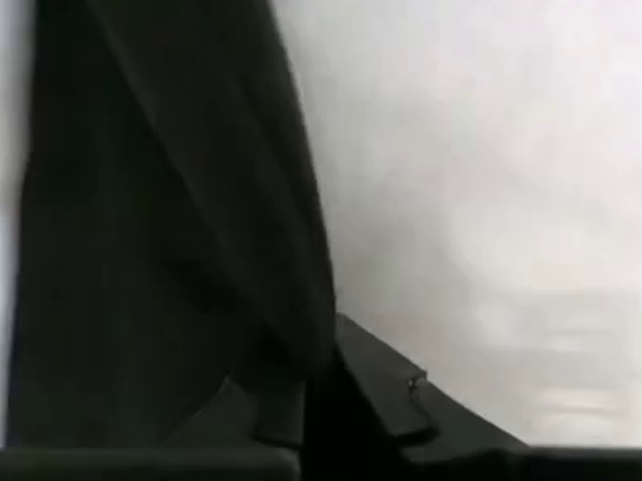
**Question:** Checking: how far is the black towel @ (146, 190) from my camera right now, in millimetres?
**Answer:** It's roughly 156 mm from the lens.

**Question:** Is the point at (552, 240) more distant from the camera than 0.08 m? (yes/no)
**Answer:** Yes.

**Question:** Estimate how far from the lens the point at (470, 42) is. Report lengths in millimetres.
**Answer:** Its depth is about 153 mm.

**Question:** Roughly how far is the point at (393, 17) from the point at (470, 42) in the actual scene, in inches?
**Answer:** 0.9 in or so.

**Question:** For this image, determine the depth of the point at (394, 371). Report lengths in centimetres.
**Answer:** It's roughly 7.7 cm from the lens.

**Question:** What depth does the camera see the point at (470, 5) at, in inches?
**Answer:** That's 6.0 in.

